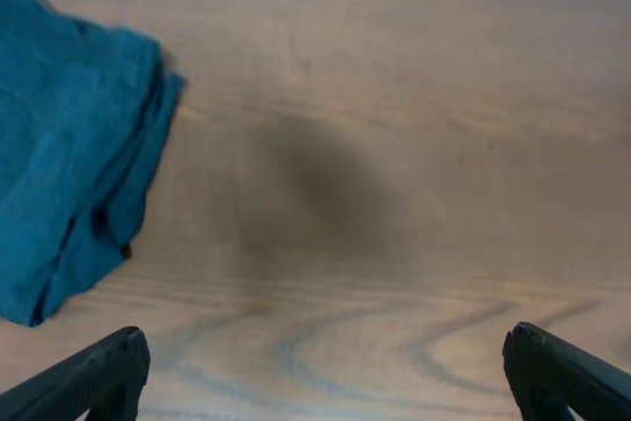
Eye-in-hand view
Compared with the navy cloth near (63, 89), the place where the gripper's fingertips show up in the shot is lower.
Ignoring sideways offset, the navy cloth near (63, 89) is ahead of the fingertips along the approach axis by 11.1 inches.
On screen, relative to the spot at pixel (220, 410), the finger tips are higher.
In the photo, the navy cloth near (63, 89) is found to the left of the gripper.
